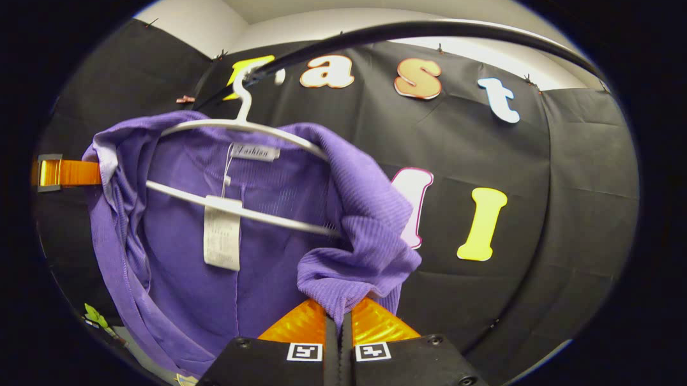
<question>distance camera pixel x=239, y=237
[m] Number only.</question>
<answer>0.183</answer>
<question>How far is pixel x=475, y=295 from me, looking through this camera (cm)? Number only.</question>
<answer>55.5</answer>
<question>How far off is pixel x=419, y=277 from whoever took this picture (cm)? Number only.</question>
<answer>60.0</answer>
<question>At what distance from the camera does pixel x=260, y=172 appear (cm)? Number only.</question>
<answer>18.4</answer>
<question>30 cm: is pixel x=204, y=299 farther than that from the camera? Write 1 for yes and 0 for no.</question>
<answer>0</answer>
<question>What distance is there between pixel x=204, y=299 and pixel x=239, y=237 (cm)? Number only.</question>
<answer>12.0</answer>
